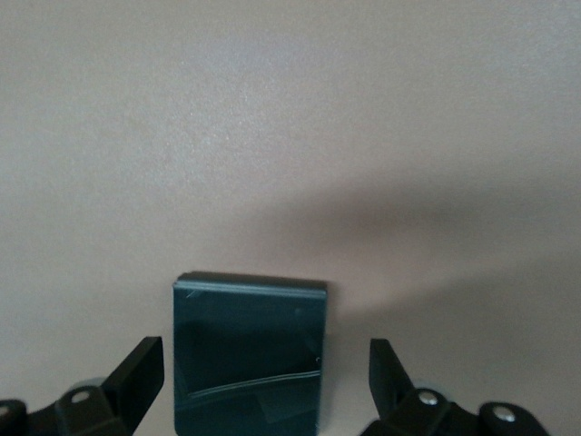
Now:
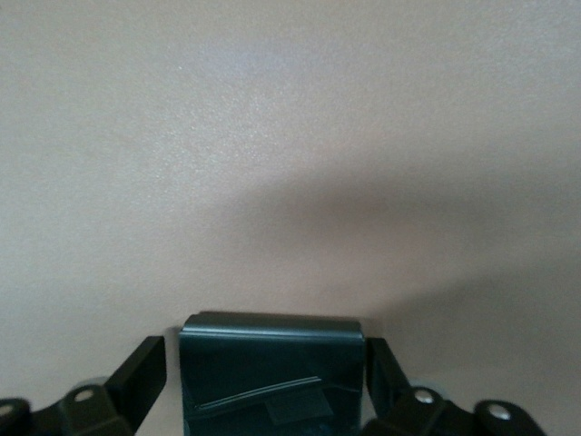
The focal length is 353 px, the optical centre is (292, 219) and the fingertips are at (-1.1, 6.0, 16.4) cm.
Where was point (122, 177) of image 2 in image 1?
[129, 153]
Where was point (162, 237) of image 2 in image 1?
[162, 206]
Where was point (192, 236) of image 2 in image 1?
[187, 206]
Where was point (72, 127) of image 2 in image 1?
[88, 110]
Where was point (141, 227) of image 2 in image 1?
[143, 197]
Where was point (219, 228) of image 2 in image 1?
[211, 200]
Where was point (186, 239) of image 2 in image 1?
[182, 208]
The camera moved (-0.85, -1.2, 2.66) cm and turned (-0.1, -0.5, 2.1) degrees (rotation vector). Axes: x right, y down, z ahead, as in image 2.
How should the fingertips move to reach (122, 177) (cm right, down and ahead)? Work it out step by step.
Match in image 1: (129, 153)
Lens distortion: small
With the camera's turn undone = (129, 153) rotated by (0.1, 0.5, -2.1) degrees = (130, 159)
Parallax in y = 159 - 177 = -18 px
Pixels from centre = 159 - 219 = -60 px
Depth = (focal length × move down - pixels from centre × move ahead) / parallax = (353 × (-1.2) - (-60) × 2.66) / (-18) = (-423.6 - (-159.6)) / (-18) = -264 / (-18) = 14.7 cm
Right of the camera = (x - centre x) × depth / focal length = (122 - 292) × 14.7 / 353 = -7.1 cm
Down from the camera = (y - centre y) × depth / focal length = (177 - 219) × 14.7 / 353 = -1.7 cm
Offset = (right, down, depth) - fingertips = (-7.1, -1.7, 14.7) - (-1.1, 6.0, 16.4) = (-6.0, -7.7, -1.7) cm
Between the fingers? no
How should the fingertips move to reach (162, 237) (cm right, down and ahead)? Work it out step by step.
Match in image 1: (162, 206)
Lens distortion: small
With the camera's turn undone = (162, 206) rotated by (0.1, 0.5, -2.1) degrees = (165, 210)
Parallax in y = 210 - 237 = -27 px
Pixels from centre = 210 - 219 = -9 px
Depth = (focal length × move down - pixels from centre × move ahead) / parallax = (353 × (-1.2) - (-9) × 2.66) / (-27) = (-423.6 - (-23.94)) / (-27) = -399.66 / (-27) = 14.8 cm
Right of the camera = (x - centre x) × depth / focal length = (162 - 292) × 14.8 / 353 = -5.5 cm
Down from the camera = (y - centre y) × depth / focal length = (237 - 219) × 14.8 / 353 = 0.8 cm
Offset = (right, down, depth) - fingertips = (-5.5, 0.8, 14.8) - (-1.1, 6.0, 16.4) = (-4.4, -5.2, -1.6) cm
Between the fingers? no
